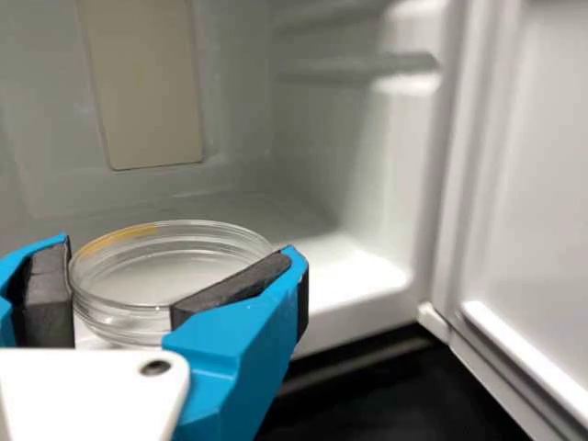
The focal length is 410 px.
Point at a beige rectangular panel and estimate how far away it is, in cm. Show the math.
Pixel: (148, 83)
Opposite edges: (93, 86), (196, 75)
Size in the image = √((196 - 93)² + (86 - 75)²) = 104 px
Physical size ≈ 11.0 cm
Depth = focal length × physical size / size in the image = 410 × 11.0 / 104 = 43.4 cm
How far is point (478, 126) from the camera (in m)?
0.234
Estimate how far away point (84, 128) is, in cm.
44.2
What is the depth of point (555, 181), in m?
0.190
